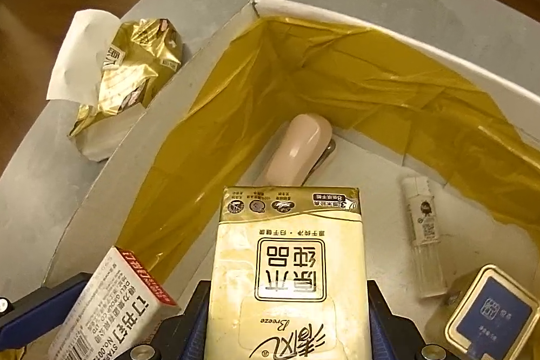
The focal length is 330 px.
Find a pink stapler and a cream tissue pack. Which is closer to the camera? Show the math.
Pink stapler: pixel (298, 147), depth ≈ 21.0 cm
Cream tissue pack: pixel (288, 287), depth ≈ 10.3 cm
Depths: 10.3 < 21.0
Answer: cream tissue pack
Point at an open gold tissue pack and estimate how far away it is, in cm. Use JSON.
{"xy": [120, 71], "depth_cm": 24.9}
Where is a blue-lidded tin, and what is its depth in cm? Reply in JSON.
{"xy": [487, 314], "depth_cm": 14.1}
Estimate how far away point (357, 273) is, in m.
0.106
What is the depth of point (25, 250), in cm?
28.8
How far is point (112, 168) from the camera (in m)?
0.136
